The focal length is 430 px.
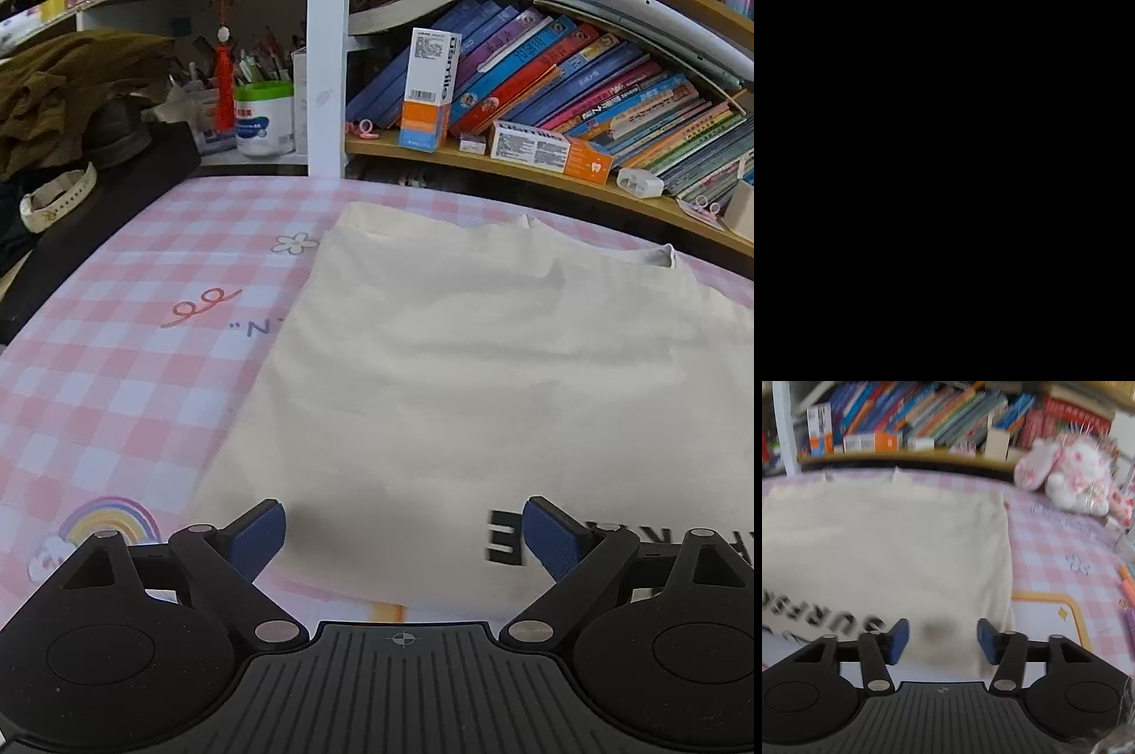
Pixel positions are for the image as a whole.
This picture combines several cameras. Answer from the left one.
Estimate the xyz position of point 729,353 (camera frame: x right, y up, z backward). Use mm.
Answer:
(297, 25, -279)

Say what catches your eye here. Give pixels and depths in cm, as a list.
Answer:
- cream T-shirt (520, 371): 24.7 cm
- checked tabletop (114, 359): 25.6 cm

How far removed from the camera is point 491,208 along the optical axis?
16.93 inches

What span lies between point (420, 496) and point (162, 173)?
47.7 cm

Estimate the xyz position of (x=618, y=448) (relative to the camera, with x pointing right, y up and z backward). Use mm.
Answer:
(135, -39, -216)

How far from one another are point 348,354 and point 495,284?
0.428 feet

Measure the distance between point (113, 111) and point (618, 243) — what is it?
0.577 meters

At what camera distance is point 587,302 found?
298mm

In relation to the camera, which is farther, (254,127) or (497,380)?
(254,127)

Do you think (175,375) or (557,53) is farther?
(557,53)

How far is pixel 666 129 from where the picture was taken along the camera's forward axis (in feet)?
1.312

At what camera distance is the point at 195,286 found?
0.312 m

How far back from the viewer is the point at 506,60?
1.292 ft

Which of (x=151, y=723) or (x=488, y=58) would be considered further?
(x=488, y=58)

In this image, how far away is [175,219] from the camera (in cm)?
39.5

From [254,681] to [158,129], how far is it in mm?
584

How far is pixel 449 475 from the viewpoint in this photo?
0.201 metres

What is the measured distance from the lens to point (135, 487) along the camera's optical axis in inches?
7.66
